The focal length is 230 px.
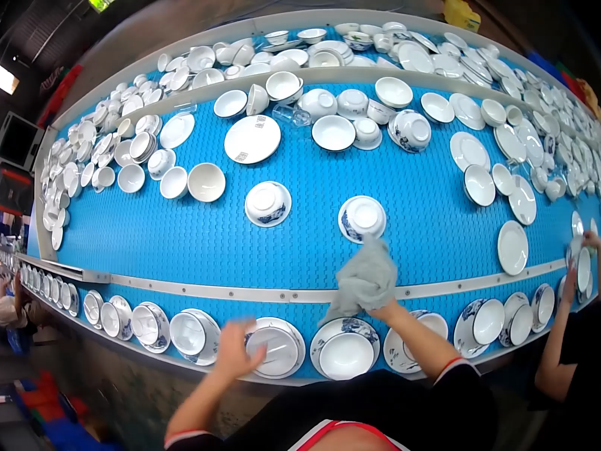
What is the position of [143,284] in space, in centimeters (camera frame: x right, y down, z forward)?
(-47.2, 18.1, 57.2)

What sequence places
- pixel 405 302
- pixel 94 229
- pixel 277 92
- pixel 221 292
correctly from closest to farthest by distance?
pixel 405 302 < pixel 221 292 < pixel 277 92 < pixel 94 229

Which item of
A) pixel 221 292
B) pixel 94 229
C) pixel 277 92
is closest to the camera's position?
pixel 221 292

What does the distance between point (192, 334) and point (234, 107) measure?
651 mm

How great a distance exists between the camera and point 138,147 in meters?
0.604

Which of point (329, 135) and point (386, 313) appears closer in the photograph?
point (386, 313)

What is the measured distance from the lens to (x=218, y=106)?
0.618 meters

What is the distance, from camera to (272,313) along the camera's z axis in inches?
20.26

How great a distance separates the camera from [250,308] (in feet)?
1.716

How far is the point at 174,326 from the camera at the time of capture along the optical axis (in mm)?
477

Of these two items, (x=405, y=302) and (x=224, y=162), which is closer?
(x=405, y=302)

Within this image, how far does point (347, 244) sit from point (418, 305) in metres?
0.231

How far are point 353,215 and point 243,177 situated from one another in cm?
30.1

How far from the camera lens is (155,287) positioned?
1.851ft

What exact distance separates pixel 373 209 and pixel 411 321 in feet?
0.814

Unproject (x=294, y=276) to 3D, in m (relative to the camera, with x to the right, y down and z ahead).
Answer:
(-0.012, 0.118, 0.526)

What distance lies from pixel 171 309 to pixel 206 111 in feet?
2.083

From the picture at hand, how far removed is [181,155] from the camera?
644 mm

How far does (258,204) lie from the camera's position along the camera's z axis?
0.522 meters

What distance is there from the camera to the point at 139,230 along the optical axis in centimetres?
61.6

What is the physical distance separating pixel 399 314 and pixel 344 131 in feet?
1.399

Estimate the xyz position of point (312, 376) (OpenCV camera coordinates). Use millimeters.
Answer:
(35, 355, 467)
